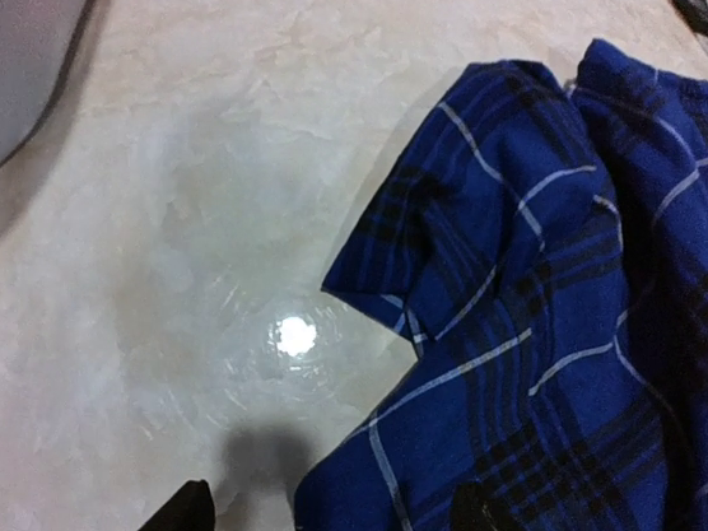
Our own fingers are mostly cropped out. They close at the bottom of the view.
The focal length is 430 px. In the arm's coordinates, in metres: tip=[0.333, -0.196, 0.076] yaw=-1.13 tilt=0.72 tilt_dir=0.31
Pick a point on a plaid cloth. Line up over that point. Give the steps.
Plaid cloth: pixel (546, 241)
Going straight down, the gripper lands at: (314, 472)
Offset right in the image ≈ 0.096 m
Offset up in the image ≈ 0.088 m
Image right, in the arm's axes = (cos(yaw), sin(yaw)) = (cos(-1.13), sin(-1.13)) = (0.427, -0.904)
Image up, in the arm's axes = (-sin(yaw), cos(yaw)) = (0.904, 0.427)
Move = offset right × image right + offset up × image up = 0.096 × (0.427, -0.904) + 0.088 × (0.904, 0.427) = (0.121, -0.049) m
New position = tip + move = (0.333, -0.196) + (0.121, -0.049) = (0.454, -0.245) m
Length of the move = √(0.121² + (-0.049)²) = 0.131 m
Lined up before moving (within 0.02 m)? 0.131 ≥ 0.02, so no
